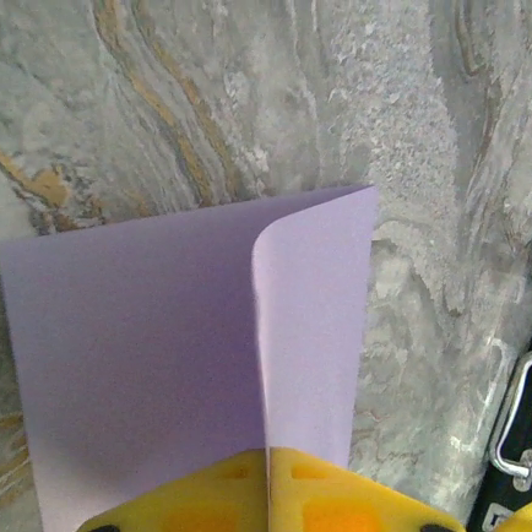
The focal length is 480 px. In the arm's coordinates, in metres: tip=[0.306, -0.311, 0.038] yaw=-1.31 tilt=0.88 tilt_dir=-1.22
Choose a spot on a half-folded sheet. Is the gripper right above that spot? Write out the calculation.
Half-folded sheet: pixel (145, 356)
Going straight down, the gripper lands at: (204, 439)
Offset right in the picture ≈ -0.011 m
Offset up in the picture ≈ 0.025 m
Picture right, in the arm's axes = (cos(yaw), sin(yaw)) = (cos(-1.31), sin(-1.31)) = (0.258, -0.966)
Picture up, in the arm's axes = (-sin(yaw), cos(yaw)) = (0.966, 0.258)
Move = offset right · picture right + offset up · picture up = -0.011 · (0.258, -0.966) + 0.025 · (0.966, 0.258) = (0.021, 0.017) m
Goal = tip + move = (0.306, -0.311) + (0.021, 0.017) = (0.327, -0.294) m
Distance to move = √(0.021² + 0.017²) = 0.027 m
Lined up (within 0.02 m)? 0.027 ≥ 0.02, so no
